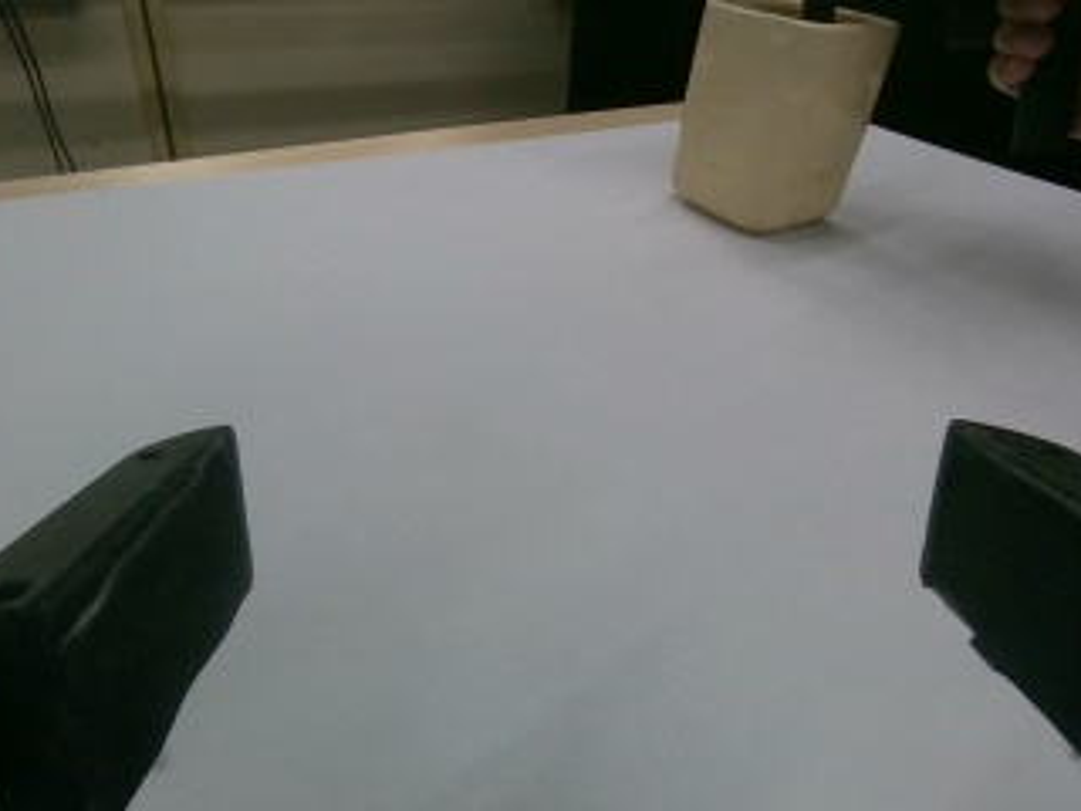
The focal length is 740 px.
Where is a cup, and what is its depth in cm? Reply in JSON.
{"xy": [775, 109], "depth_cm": 37.0}
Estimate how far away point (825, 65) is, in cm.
35.6
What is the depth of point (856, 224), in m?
0.443
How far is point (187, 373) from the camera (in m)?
0.266
